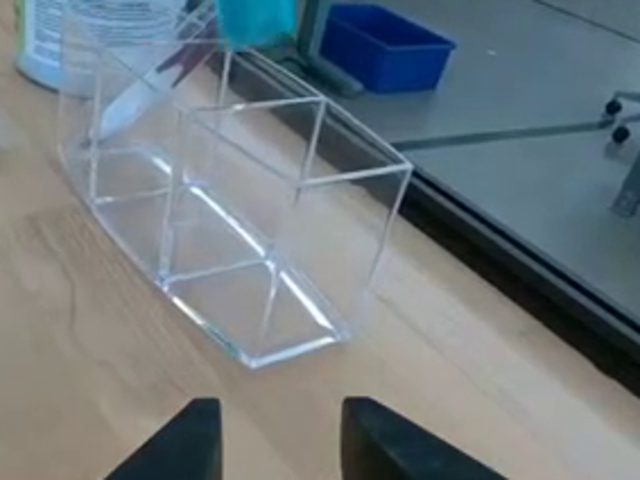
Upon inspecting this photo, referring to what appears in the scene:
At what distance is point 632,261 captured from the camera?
2.409m

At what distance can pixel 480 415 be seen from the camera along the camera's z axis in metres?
0.285

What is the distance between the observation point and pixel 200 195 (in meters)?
0.377

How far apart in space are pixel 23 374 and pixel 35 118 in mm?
214

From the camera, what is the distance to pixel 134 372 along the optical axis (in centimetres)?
25.7

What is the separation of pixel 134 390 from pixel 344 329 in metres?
0.098

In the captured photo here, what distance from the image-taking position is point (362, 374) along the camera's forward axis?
0.288 metres

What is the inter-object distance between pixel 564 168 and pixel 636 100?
1.008 m

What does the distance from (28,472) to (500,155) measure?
286.2cm

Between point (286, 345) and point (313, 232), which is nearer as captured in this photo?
point (286, 345)

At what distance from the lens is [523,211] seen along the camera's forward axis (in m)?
2.556

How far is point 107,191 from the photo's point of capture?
35.9 centimetres

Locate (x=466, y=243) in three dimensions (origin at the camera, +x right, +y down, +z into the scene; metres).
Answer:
(0.071, 0.003, 0.384)

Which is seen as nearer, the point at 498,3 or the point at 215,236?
the point at 215,236

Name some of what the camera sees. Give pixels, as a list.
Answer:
- clear plastic holder [229, 209]

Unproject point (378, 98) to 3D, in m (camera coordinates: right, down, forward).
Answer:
(0.231, -0.589, 3.229)

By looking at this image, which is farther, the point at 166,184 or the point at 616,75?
the point at 616,75

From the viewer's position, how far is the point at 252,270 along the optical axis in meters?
0.331
